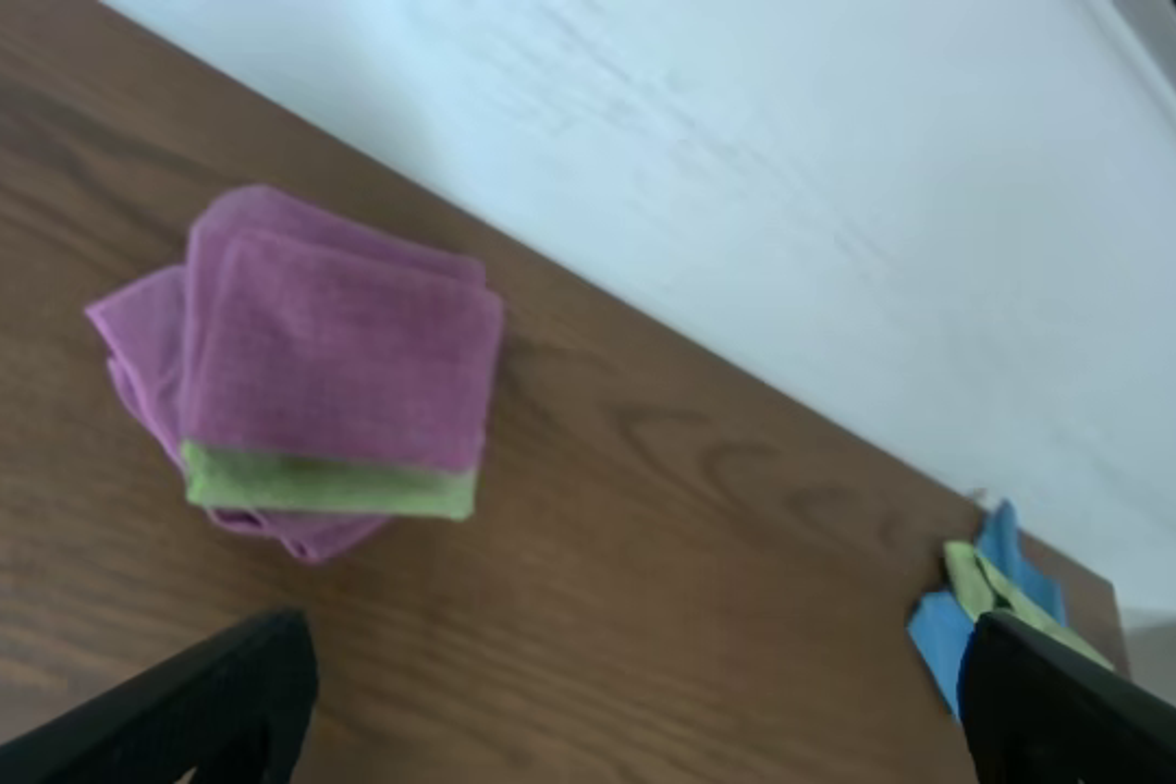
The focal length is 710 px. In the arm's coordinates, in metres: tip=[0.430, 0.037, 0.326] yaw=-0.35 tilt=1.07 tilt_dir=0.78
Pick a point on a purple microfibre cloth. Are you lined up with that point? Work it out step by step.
Purple microfibre cloth: pixel (343, 340)
Where the gripper would land if lowered straight down: (197, 706)
Gap right in the picture ≈ 0.008 m
Gap up in the picture ≈ 0.161 m
Picture right, in the arm's axes = (cos(yaw), sin(yaw)) = (cos(-0.35), sin(-0.35)) = (0.939, -0.343)
Picture up, in the arm's axes = (-sin(yaw), cos(yaw)) = (0.343, 0.939)
Move = gap right * picture right + gap up * picture up = 0.008 * (0.939, -0.343) + 0.161 * (0.343, 0.939) = (0.063, 0.148) m
Target = tip + move = (0.430, 0.037) + (0.063, 0.148) = (0.493, 0.185) m
Length of the move = sqrt(0.063^2 + 0.148^2) = 0.161 m
Lined up (within 0.02 m)? 0.161 >= 0.02, so no
